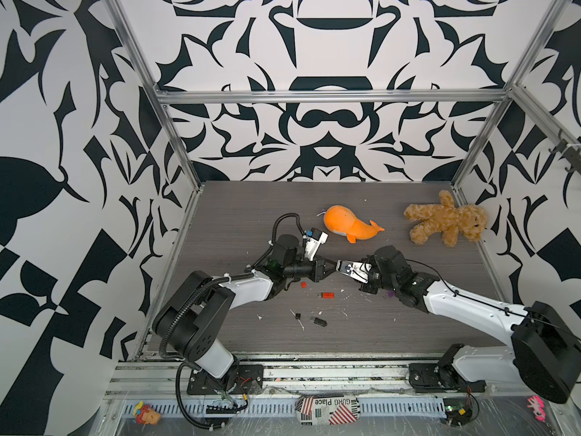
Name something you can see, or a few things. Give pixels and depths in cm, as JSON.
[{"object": "brown teddy bear", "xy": [451, 220], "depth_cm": 101.7}, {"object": "orange plush whale", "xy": [340, 219], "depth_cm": 102.1}]
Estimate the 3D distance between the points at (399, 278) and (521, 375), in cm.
26.6
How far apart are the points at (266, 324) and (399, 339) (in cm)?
40.8
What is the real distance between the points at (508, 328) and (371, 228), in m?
0.614
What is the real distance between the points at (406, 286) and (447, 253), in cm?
47.2
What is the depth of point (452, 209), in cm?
103.5
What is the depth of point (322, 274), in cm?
79.2
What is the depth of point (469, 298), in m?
0.533
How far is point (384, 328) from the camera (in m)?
0.848
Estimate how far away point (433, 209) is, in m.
1.027
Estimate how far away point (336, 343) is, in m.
0.817
